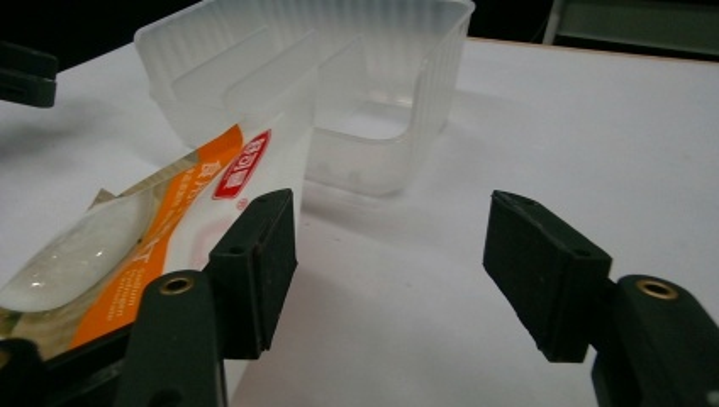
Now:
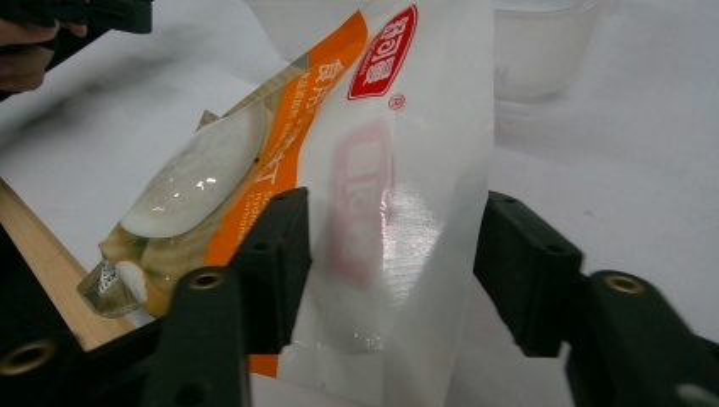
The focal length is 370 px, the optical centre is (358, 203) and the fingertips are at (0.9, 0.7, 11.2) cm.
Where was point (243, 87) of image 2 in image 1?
[143, 167]
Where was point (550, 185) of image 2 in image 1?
[384, 263]
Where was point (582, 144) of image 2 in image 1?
[410, 232]
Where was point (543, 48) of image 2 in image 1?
[379, 162]
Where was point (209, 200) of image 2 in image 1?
[90, 276]
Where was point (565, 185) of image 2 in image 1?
[394, 263]
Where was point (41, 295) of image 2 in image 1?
out of view
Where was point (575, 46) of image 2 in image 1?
[401, 162]
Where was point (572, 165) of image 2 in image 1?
[401, 247]
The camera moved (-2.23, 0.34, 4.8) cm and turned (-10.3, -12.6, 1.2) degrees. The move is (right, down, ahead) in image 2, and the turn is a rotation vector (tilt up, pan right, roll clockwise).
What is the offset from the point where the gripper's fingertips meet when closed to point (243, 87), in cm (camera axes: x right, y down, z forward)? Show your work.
Same point in image 1: (143, 167)
Lens distortion: small
With the camera's turn undone = (143, 167) rotated by (10.3, 12.6, -1.2) degrees = (235, 108)
Parallax in y = 108 - 87 = 21 px
Pixels from centre = 108 - 203 = -95 px
Depth = (focal length * move down - pixels from centre * move ahead) / parallax = (370 * 0.34 - (-95) * 4.8) / 21 = (125.8 - (-456)) / 21 = 581.8 / 21 = 27.7 cm
Right of the camera = (x - centre x) * depth / focal length = (243 - 358) * 27.7 / 370 = -8.6 cm
Down from the camera = (y - centre y) * depth / focal length = (87 - 203) * 27.7 / 370 = -8.7 cm
From the fingertips = (right, down, depth) - fingertips = (-8.6, -8.7, 27.7) - (0.9, 0.7, 11.2) = (-9.5, -9.4, 16.5) cm
Between the fingers? no
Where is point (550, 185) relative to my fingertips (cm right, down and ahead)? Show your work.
Same point in image 1: (384, 263)
Lens distortion: small
With the camera's turn undone = (384, 263) rotated by (10.3, 12.6, -1.2) degrees = (468, 195)
Parallax in x = 468 - 550 = -82 px
Pixels from centre = 468 - 358 = 110 px
Depth = (focal length * move right - pixels from centre * move ahead) / parallax = (370 * (-2.23) - 110 * 4.8) / (-82) = (-825.1 - 528) / (-82) = -1353.1 / (-82) = 16.5 cm
Right of the camera = (x - centre x) * depth / focal length = (550 - 358) * 16.5 / 370 = 8.6 cm
Down from the camera = (y - centre y) * depth / focal length = (185 - 203) * 16.5 / 370 = -0.8 cm
From the fingertips = (right, down, depth) - fingertips = (8.6, -0.8, 16.5) - (0.9, 0.7, 11.2) = (7.7, -1.5, 5.3) cm
Between the fingers? no
